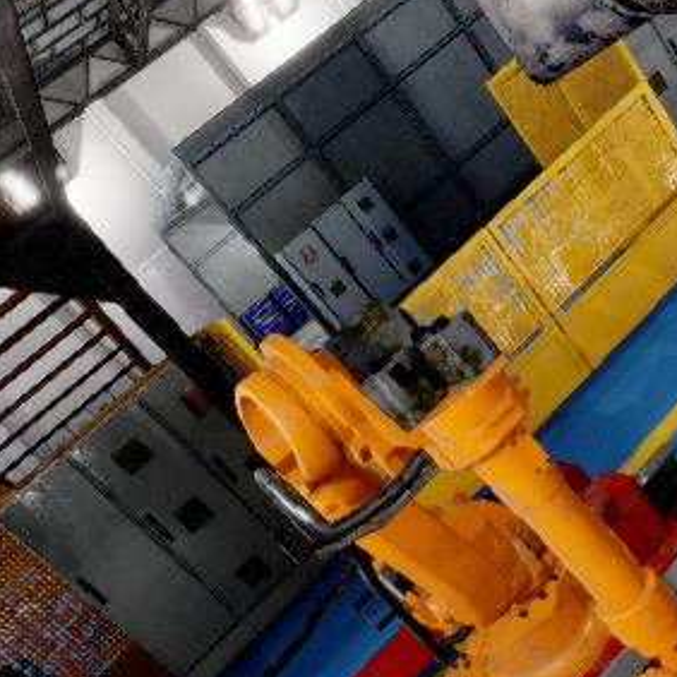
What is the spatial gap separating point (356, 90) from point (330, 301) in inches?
159

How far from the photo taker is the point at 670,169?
6522 millimetres

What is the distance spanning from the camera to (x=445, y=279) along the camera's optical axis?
593 cm

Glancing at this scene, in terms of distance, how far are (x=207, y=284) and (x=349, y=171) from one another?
26.2 ft

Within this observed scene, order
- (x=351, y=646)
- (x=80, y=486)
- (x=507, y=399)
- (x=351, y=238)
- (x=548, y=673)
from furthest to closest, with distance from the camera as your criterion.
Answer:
(x=351, y=238) → (x=80, y=486) → (x=351, y=646) → (x=548, y=673) → (x=507, y=399)

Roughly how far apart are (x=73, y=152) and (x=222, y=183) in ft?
33.8

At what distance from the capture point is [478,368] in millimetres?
1703

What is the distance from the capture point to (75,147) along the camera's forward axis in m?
22.9

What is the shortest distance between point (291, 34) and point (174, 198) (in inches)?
404

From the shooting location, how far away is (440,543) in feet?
7.51

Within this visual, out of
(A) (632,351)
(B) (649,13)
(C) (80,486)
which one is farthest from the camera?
(C) (80,486)

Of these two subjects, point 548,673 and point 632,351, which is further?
point 632,351

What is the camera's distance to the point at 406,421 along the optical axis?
178 centimetres

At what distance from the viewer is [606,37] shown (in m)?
2.46

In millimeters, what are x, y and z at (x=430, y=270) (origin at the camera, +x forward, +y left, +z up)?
(14448, -1803, 1210)

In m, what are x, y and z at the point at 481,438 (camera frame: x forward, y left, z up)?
(1.70, -0.33, -0.23)

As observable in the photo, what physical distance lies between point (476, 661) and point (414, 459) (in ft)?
6.23

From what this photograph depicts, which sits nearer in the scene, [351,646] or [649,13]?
[649,13]

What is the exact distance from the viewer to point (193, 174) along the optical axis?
14031mm

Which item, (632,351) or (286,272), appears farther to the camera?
(286,272)

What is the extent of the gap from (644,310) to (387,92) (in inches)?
386

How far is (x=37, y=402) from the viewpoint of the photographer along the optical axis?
73.3ft

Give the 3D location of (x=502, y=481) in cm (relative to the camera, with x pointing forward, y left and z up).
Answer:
(177, -40, -35)
